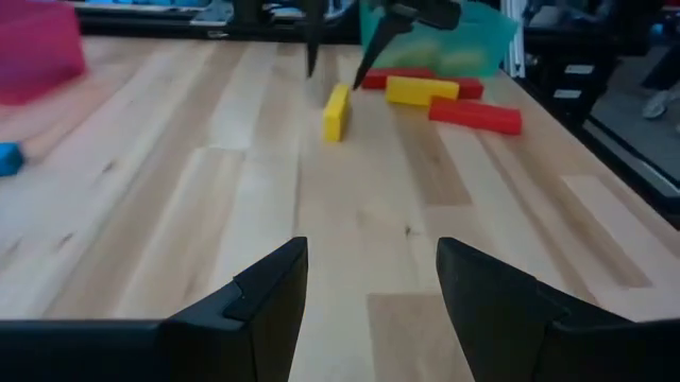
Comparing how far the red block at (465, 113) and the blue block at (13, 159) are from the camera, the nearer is the blue block.
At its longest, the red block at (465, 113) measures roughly 87mm.
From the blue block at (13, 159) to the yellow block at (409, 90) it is 347mm.
